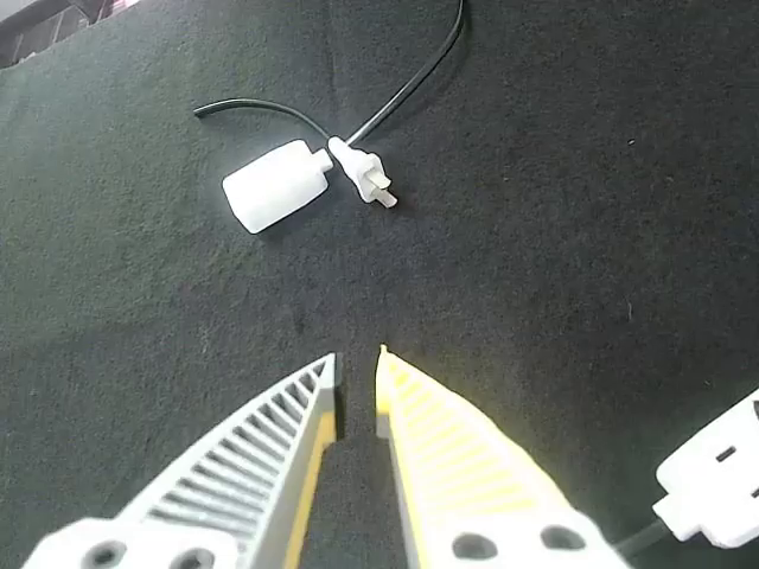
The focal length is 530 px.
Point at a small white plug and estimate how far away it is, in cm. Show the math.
Location: (362, 166)
Endpoints: (351, 179), (379, 160)
Span in pixels = √((379 − 351)² + (179 − 160)²) = 34 px
Real span ≈ 1.7 cm
Distance = focal length × real span ÷ span in pixels = 530 × 1.7 ÷ 34 = 26.5 cm
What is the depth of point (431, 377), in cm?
23.2
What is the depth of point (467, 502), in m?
0.086
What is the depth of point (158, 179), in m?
0.368
